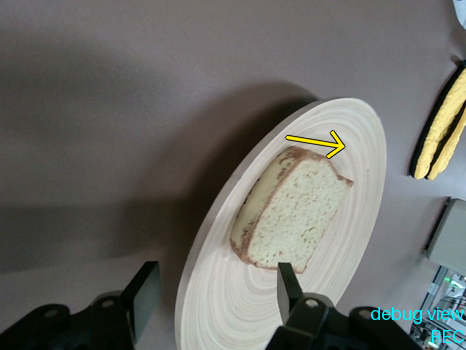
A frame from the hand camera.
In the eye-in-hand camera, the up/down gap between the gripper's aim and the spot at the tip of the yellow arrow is 8.4 centimetres up.
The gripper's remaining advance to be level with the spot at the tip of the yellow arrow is 13.1 centimetres.
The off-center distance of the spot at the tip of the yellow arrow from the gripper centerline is 12.0 centimetres to the right.
